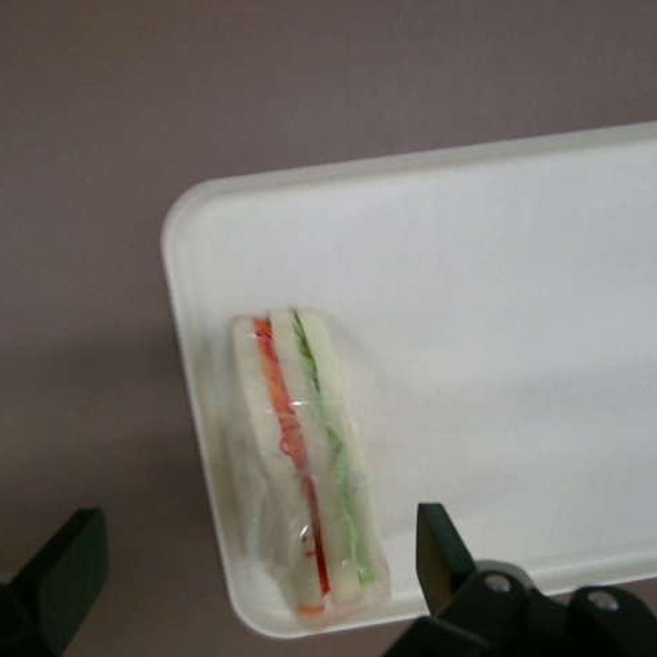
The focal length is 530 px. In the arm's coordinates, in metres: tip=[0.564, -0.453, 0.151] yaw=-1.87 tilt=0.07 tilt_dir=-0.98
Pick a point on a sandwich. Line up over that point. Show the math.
Sandwich: at (301, 464)
Where the gripper would land: (300, 420)
Offset right in the picture ≈ 0.001 m
Offset up in the picture ≈ -0.016 m
Picture right, in the arm's axes = (cos(yaw), sin(yaw)) = (cos(-1.87), sin(-1.87)) = (-0.295, -0.956)
Picture up, in the arm's axes = (-sin(yaw), cos(yaw)) = (0.956, -0.295)
Move = offset right · picture right + offset up · picture up = 0.001 · (-0.295, -0.956) + (-0.016) · (0.956, -0.295) = (-0.016, 0.004) m
Goal = tip + move = (0.564, -0.453) + (-0.016, 0.004) = (0.548, -0.449) m
Length of the move = √((-0.016)² + 0.004²) = 0.016 m
Lined up before moving (within 0.02 m)? 0.016 < 0.02, so yes
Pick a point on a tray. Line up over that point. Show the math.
Tray: at (550, 341)
Where the gripper would land: (300, 420)
Offset right in the picture ≈ 0.145 m
Offset up in the picture ≈ 0.031 m
Picture right, in the arm's axes = (cos(yaw), sin(yaw)) = (cos(-1.87), sin(-1.87)) = (-0.295, -0.956)
Picture up, in the arm's axes = (-sin(yaw), cos(yaw)) = (0.956, -0.295)
Move = offset right · picture right + offset up · picture up = 0.145 · (-0.295, -0.956) + 0.031 · (0.956, -0.295) = (-0.013, -0.148) m
Goal = tip + move = (0.564, -0.453) + (-0.013, -0.148) = (0.551, -0.601) m
Length of the move = √((-0.013)² + (-0.148)²) = 0.149 m
Lined up before moving (within 0.02 m)? 0.149 ≥ 0.02, so no
